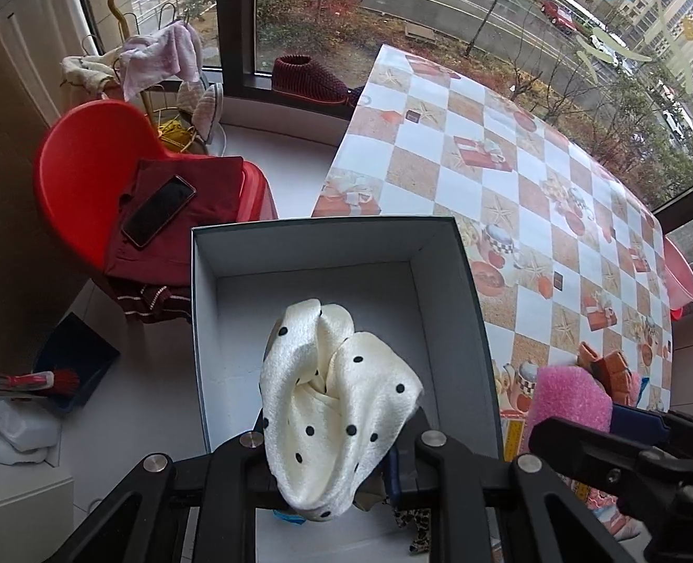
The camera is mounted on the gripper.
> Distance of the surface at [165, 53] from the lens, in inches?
The camera is 18.2 in from the surface at [165, 53].
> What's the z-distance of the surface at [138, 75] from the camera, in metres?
Close to 0.450 m.
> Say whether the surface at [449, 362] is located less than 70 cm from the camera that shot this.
Yes
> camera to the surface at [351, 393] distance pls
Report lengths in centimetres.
It's roughly 7.2 cm from the lens.
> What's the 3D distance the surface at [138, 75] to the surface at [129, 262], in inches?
My estimate is 15.3 in.
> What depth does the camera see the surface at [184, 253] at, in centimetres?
Approximately 53.3 cm.
